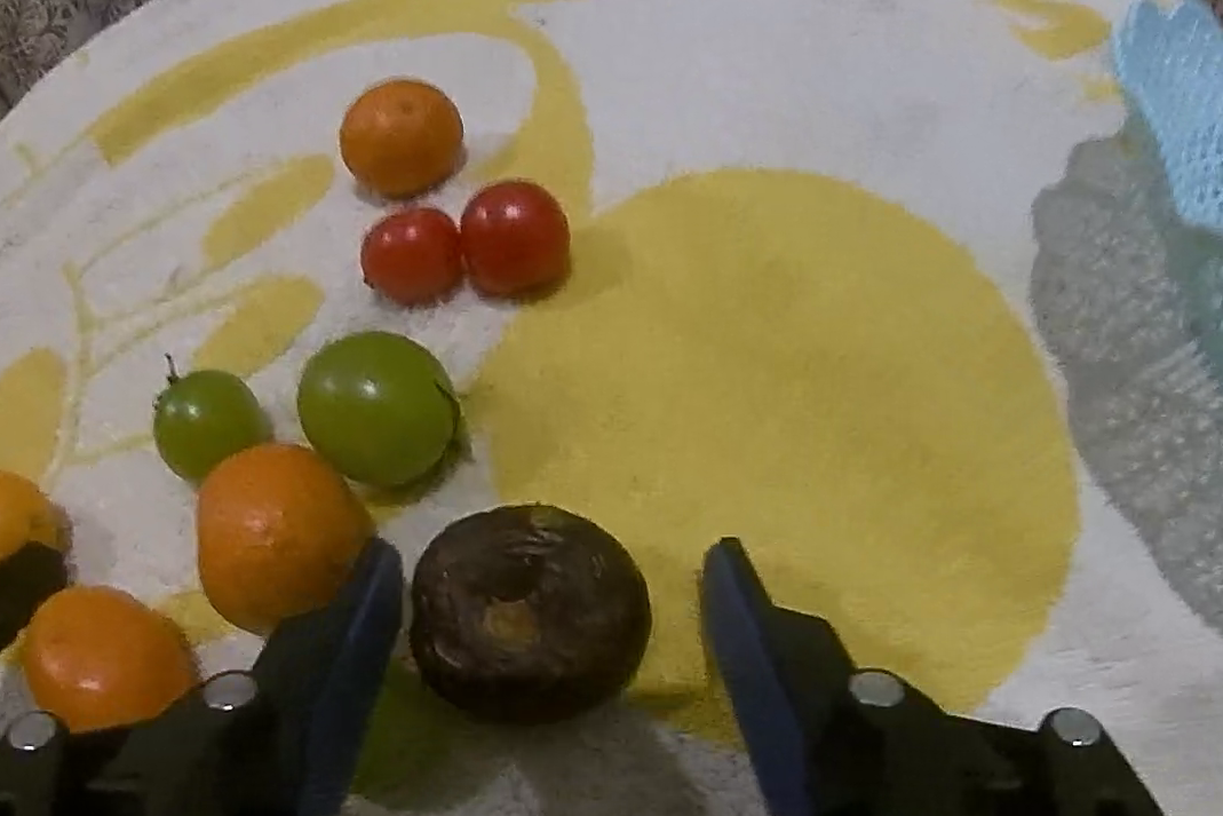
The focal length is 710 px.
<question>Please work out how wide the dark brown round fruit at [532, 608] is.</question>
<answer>4.0 centimeters.</answer>
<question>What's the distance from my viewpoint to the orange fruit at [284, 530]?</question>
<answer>11.9 centimeters.</answer>
